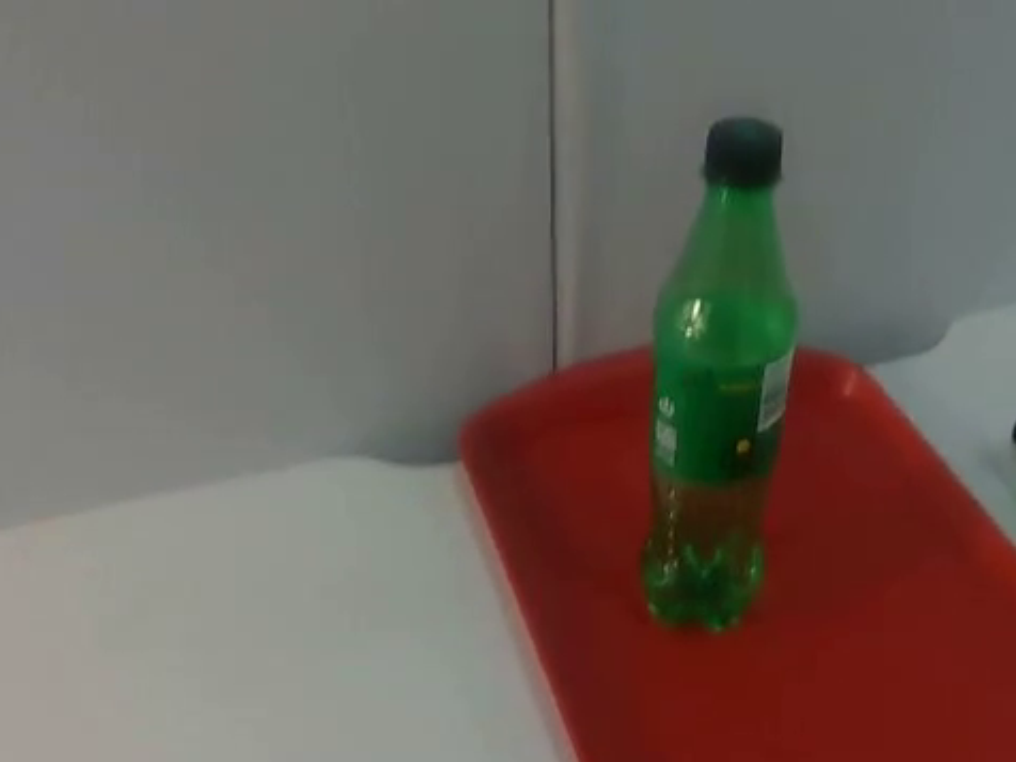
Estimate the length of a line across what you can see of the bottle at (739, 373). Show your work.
Real span ≈ 5.5 cm
Opposite edges: (655, 369), (787, 376)
Span in pixels = sqrt((787 - 655)^2 + (376 - 369)^2) = 132 px
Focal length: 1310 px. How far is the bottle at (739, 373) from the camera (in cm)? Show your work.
Distance = focal length * real span / span in pixels = 1310 * 5.5 / 132 = 54.6 cm
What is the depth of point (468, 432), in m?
0.718
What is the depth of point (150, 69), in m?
0.554
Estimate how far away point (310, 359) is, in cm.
67.6
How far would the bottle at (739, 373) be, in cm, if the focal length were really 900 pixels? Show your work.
Distance = focal length * real span / span in pixels = 900 * 5.5 / 132 = 37.5 cm
